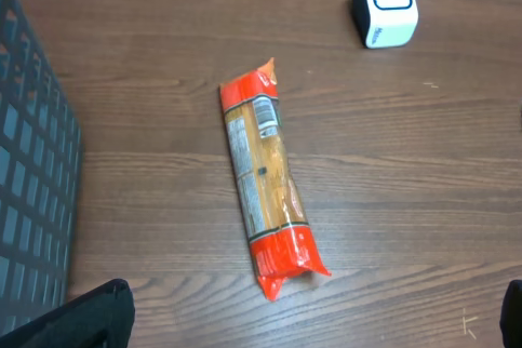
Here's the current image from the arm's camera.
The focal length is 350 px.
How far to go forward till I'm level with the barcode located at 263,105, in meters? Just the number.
0.378

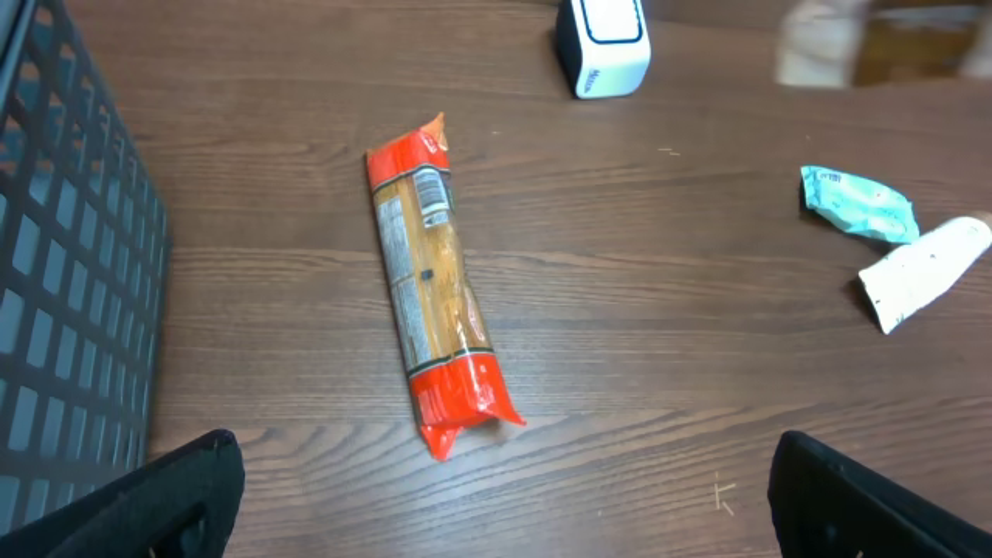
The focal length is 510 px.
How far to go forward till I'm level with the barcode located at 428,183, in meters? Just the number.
0.376

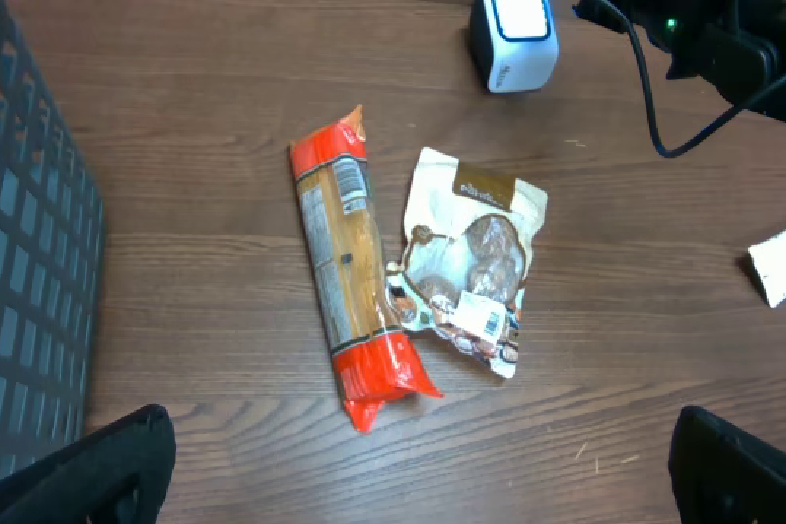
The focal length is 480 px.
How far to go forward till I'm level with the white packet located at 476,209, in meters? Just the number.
0.406

